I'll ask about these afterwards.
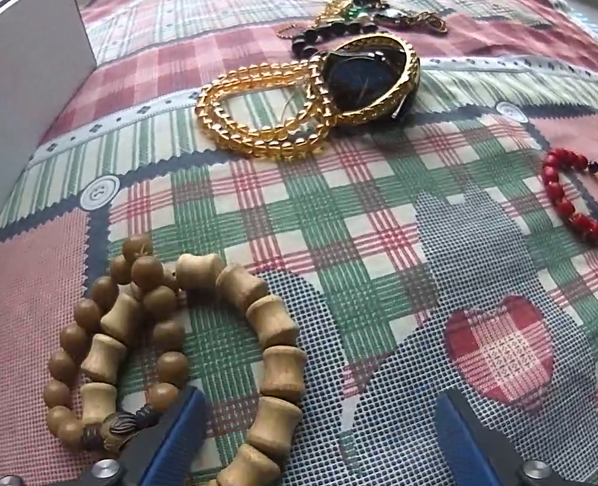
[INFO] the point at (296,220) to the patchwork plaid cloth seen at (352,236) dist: 0.024 m
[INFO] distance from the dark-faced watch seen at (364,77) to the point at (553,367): 0.153 m
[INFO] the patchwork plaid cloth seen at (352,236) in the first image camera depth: 0.145 m
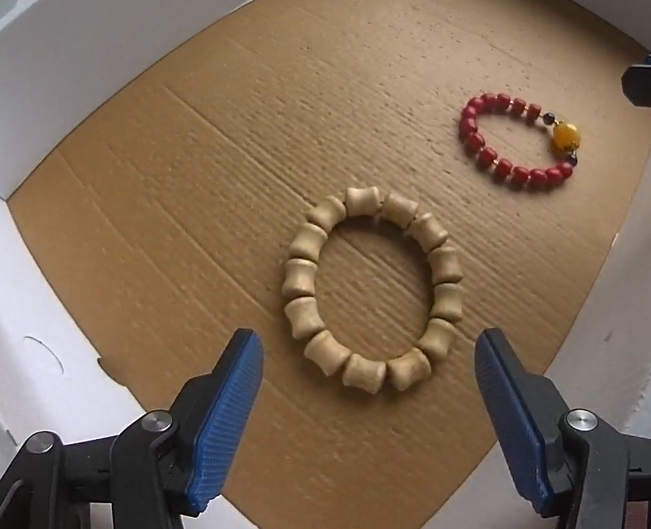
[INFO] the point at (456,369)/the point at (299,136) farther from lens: The point at (299,136)
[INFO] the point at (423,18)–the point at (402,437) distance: 0.265 m
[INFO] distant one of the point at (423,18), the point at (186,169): The point at (423,18)
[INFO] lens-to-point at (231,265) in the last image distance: 0.192 m
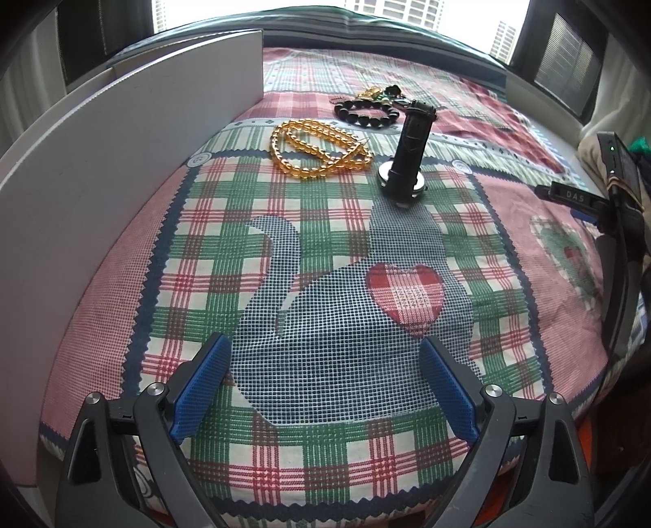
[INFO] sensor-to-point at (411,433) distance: 0.090 m
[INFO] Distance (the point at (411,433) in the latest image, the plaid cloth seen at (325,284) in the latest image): 0.085 m
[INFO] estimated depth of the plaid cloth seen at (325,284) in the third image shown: 0.129 m
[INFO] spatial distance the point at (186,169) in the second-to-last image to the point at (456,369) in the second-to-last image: 0.166 m
